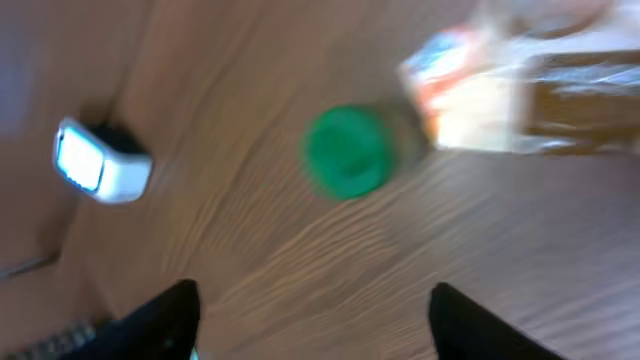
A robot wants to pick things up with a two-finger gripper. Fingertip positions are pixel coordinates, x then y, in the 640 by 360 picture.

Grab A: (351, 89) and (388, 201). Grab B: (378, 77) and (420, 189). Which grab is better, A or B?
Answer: A

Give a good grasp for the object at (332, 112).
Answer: [[347, 93], [379, 201]]

